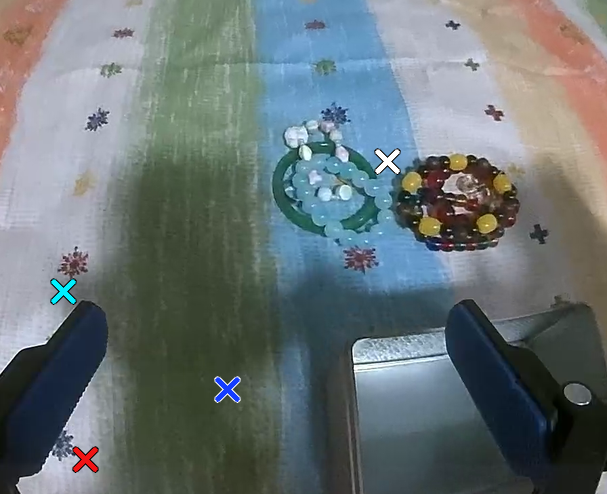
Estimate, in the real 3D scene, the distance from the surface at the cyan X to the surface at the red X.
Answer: 4.2 in or so.
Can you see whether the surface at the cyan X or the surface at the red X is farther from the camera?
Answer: The surface at the cyan X is further.
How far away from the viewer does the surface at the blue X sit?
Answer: It's roughly 8.6 in from the lens.
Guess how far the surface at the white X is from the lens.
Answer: Approximately 11.7 in.
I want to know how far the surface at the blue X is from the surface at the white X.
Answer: Close to 7.5 in.
